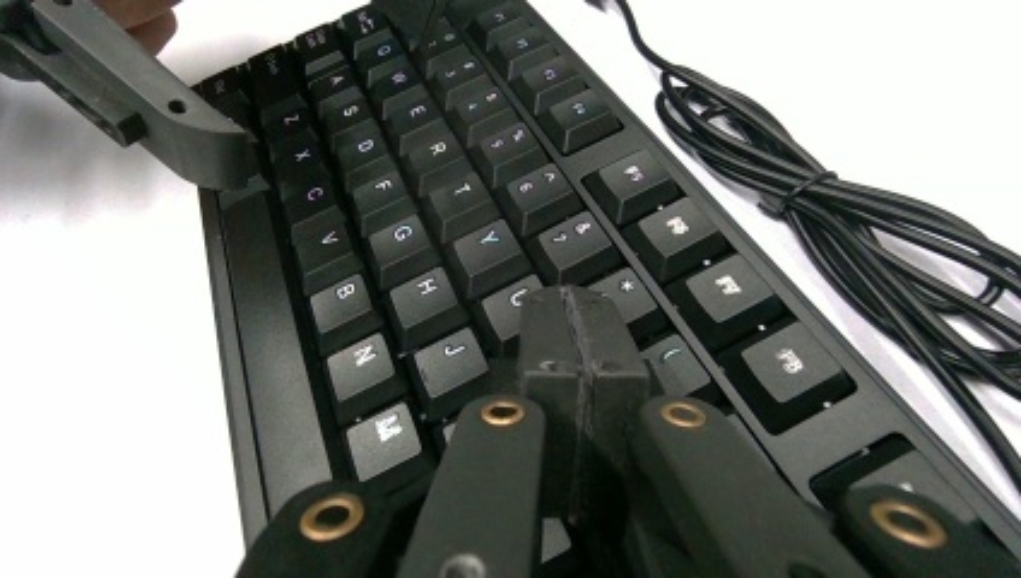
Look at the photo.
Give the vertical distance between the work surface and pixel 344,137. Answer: approximately 1.8 centimetres
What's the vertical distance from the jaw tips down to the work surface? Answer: approximately 2.3 centimetres
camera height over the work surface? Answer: approximately 12.3 centimetres
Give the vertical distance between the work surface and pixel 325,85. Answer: approximately 1.7 centimetres
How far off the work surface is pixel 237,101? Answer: approximately 1.6 centimetres
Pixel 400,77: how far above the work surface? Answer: approximately 1.8 centimetres
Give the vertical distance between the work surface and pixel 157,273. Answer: approximately 0.0 centimetres
